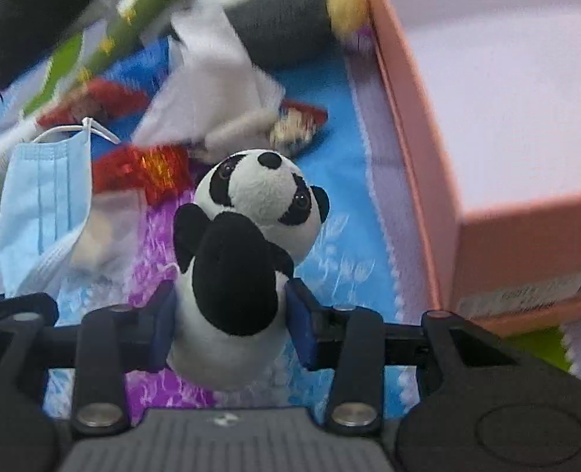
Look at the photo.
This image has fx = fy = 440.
What's the z-distance of the surface at (536,287) from the camera? Answer in cm. Leave out the unit. 17.4
Depth reading at the open pink box seen at (531,70)? Answer in cm. Leave out the unit. 32.7
Range to the small panda plush seen at (244,245)? Answer in cm. Leave out the unit. 11.9
Find the depth of the surface at (148,11). Answer in cm. Leave out the unit. 36.3
I want the depth gap: how far behind the surface at (176,293) is the surface at (364,150)? Answer in cm. Leave out the unit. 18.8
Depth to the surface at (27,246), please. Answer in cm. Leave out the unit. 18.8
Of the surface at (222,351) and the surface at (532,372), which one is farther from the camera? surface at (222,351)
